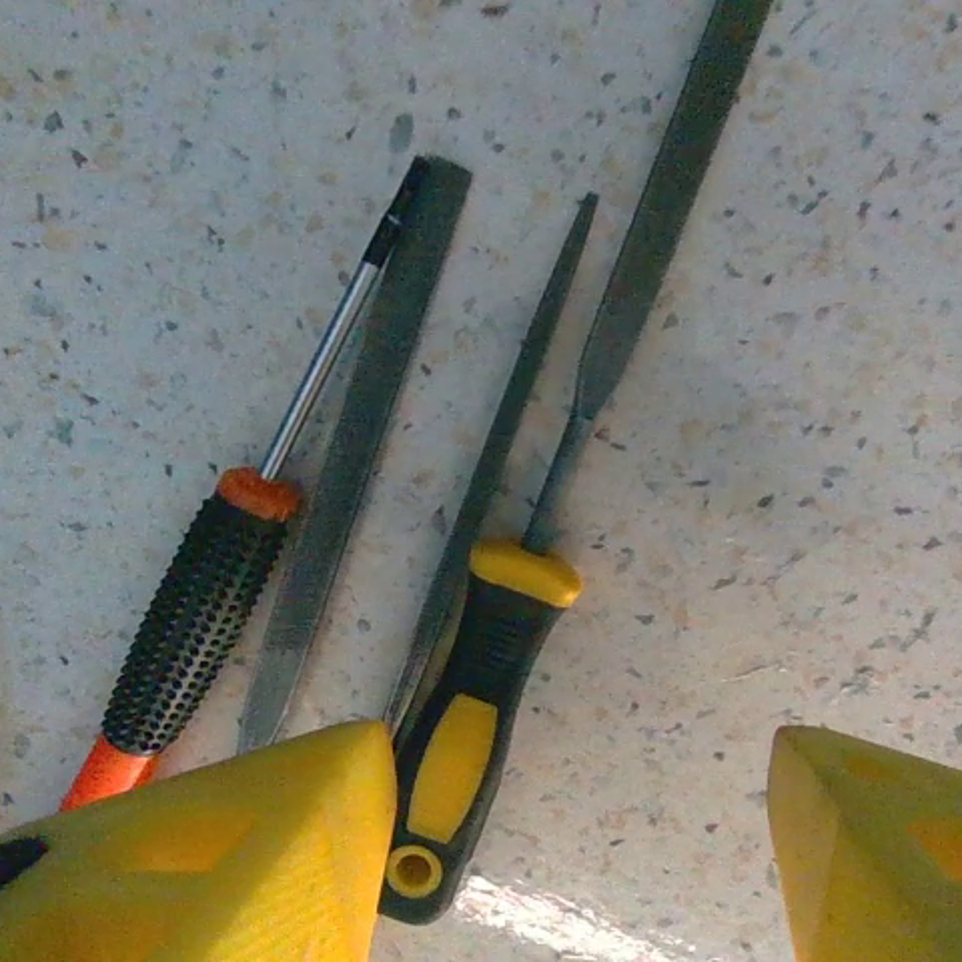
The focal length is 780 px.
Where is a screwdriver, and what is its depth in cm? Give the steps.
Pixel: (201, 606)
Edge pixels: (224, 474), (295, 510)
Size in pixels = sqrt((295 - 224)^2 + (510 - 474)^2) = 80 px
True size: about 1.1 cm
Distance from the camera = focal length * true size / size in pixels = 780 * 1.1 / 80 = 10.7 cm
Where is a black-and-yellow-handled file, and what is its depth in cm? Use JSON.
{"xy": [451, 742], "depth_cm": 11.2}
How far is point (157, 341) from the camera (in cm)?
11.7
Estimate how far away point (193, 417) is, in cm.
11.9
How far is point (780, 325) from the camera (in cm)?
11.4
